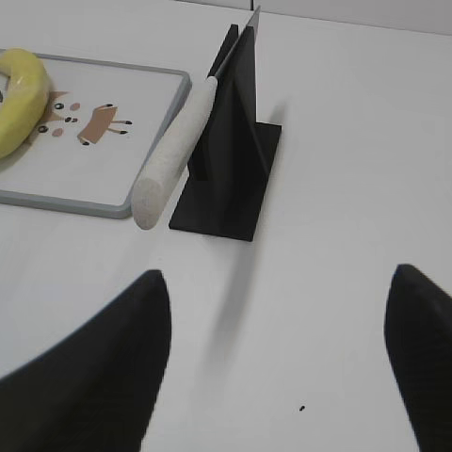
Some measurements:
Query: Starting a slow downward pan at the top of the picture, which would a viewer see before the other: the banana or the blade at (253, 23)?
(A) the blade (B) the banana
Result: A
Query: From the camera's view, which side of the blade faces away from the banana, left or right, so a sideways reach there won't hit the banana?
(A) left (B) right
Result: B
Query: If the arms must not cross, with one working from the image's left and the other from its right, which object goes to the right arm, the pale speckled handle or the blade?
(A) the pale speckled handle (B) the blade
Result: B
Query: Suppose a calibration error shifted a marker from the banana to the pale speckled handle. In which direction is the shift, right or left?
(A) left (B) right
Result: B
